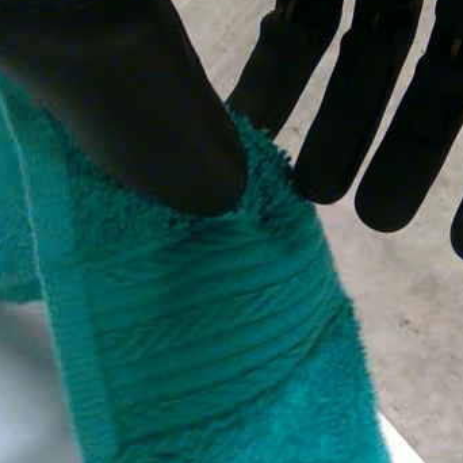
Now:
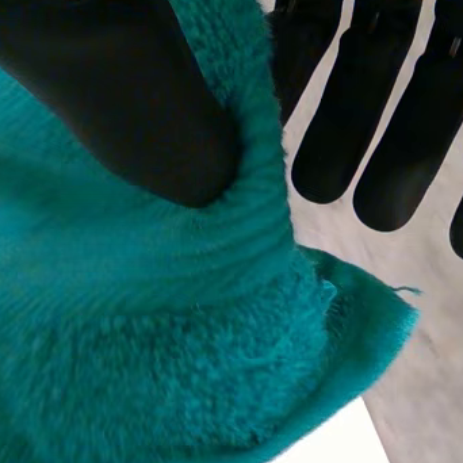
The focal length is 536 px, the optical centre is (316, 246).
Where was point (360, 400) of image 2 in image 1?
hidden
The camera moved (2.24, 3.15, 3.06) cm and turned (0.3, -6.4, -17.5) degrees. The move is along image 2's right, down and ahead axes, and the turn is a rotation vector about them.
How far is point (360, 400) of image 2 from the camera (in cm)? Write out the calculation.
In image 1: hidden, so can't triangulate
Depth by eye ≈ 66.9 cm
